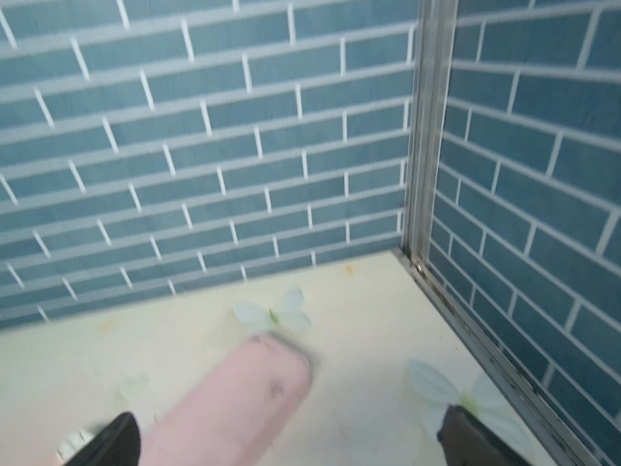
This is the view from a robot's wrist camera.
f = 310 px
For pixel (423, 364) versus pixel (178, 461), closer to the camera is pixel (178, 461).
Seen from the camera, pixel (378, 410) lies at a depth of 0.31 meters.
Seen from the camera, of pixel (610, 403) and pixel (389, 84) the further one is pixel (389, 84).
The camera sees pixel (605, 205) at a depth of 0.26 meters.
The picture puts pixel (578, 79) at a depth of 0.27 meters.
